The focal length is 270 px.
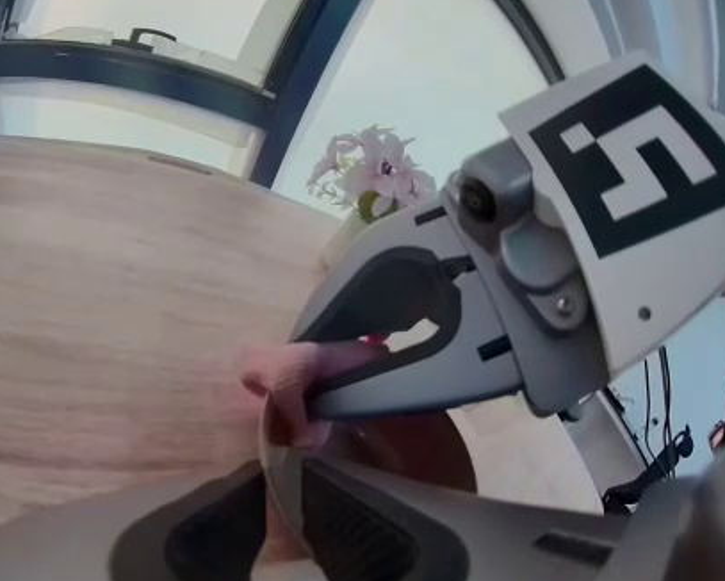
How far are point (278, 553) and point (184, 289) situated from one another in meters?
0.188

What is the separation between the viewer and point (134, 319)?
13.0 centimetres

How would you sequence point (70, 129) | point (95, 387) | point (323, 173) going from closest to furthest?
point (95, 387), point (323, 173), point (70, 129)

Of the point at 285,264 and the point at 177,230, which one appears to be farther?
the point at 285,264

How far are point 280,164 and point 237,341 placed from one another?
2.377 ft

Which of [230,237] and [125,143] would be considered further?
[125,143]

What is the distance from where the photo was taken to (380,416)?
0.113 m

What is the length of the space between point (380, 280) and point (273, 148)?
0.738 metres

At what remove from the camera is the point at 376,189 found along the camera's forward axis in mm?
281

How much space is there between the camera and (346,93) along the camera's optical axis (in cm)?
76.4

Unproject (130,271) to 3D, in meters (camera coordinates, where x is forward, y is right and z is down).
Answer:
(0.157, -0.173, -0.021)

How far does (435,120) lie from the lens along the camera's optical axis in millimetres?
944

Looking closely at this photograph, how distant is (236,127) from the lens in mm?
672

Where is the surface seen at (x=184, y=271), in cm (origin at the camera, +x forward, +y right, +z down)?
(19.4, -14.7, -2.0)

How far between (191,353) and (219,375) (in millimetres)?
23

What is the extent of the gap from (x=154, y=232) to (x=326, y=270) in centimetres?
21.4

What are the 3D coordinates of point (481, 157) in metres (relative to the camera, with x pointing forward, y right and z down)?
(0.102, 0.047, -0.050)

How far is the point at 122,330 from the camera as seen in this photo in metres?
0.118

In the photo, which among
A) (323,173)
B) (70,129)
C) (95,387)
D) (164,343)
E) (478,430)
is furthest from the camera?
(70,129)

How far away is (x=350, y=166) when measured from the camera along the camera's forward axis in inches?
11.79

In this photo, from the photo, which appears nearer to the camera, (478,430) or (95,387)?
(95,387)

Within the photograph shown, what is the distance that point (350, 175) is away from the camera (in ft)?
0.966

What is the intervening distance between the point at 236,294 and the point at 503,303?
19.2cm
